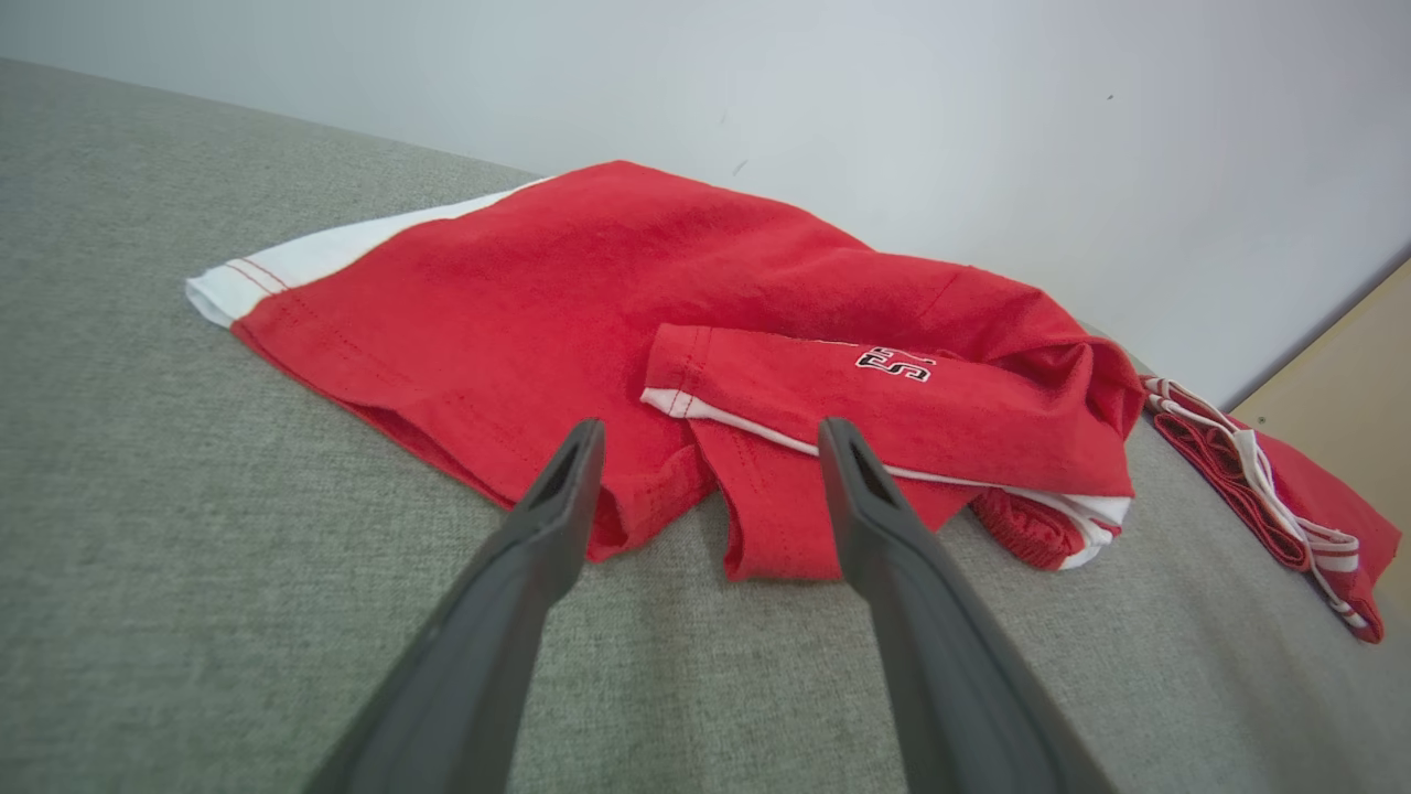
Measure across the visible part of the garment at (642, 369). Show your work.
Real span ≈ 30.1 cm
Opposite edges: (232, 260), (1130, 499)
Apparent span = √((1130 - 232)² + (499 - 260)²) = 929 px
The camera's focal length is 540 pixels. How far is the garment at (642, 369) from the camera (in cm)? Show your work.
Distance from the camera = focal length · real span / apparent span = 540 · 30.1 / 929 = 17.5 cm
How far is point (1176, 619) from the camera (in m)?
0.219
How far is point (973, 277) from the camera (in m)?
0.212
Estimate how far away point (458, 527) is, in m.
0.135
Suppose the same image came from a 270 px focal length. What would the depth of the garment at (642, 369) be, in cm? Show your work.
Distance from the camera = focal length · real span / apparent span = 270 · 30.1 / 929 = 8.7 cm
